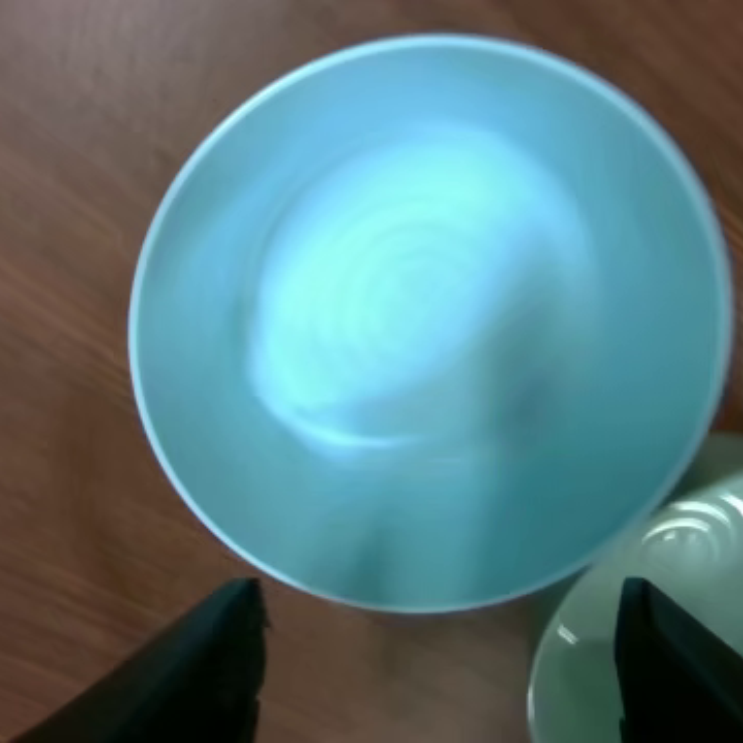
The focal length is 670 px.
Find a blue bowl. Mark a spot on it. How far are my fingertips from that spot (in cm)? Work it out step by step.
Where the fingertips would meet: at (437, 609), depth ≈ 9.5 cm
Blue bowl: at (432, 322), depth ≈ 17.8 cm
Ahead = object depth − fingertip depth = 17.8 − 9.5 = 8.3 cm
Right of the fingertips ≈ -0.2 cm
Down from the fingertips ≈ -4.7 cm
Total distance = √(ahead² + right² + down²) = √(8.3² + (-0.2)² + (-4.7)²) = 9.5 cm
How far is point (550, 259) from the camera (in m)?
0.17
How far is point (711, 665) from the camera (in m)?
0.07
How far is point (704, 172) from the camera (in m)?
0.17
